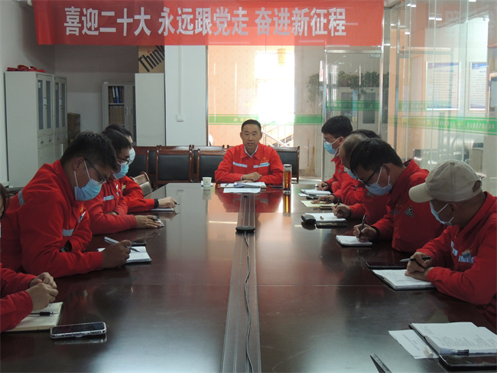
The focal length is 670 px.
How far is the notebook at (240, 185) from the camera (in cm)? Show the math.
Edge pixels: (219, 184), (266, 184)
Actual size across the line of sight ≈ 40.2 cm
Apparent size = 266 - 219 = 47 px
Depth = focal length * actual size / apparent size = 670 * 40.2 / 47 = 573.1 cm
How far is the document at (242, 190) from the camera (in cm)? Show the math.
Edge pixels: (223, 190), (260, 190)
Actual size across the line of sight ≈ 30.1 cm
Apparent size = 260 - 223 = 37 px
Depth = focal length * actual size / apparent size = 670 * 30.1 / 37 = 545.1 cm
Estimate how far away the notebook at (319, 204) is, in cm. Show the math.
Edge pixels: (300, 201), (334, 204)
Actual size across the line of sight ≈ 24.0 cm
Apparent size = sqrt((334 - 300)^2 + (204 - 201)^2) = 34 px
Depth = focal length * actual size / apparent size = 670 * 24.0 / 34 = 472.9 cm
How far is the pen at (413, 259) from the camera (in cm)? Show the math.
Edge pixels: (400, 261), (430, 258)
Actual size across the line of sight ≈ 12.7 cm
Apparent size = sqrt((430 - 400)^2 + (261 - 258)^2) = 30 px
Depth = focal length * actual size / apparent size = 670 * 12.7 / 30 = 283.6 cm
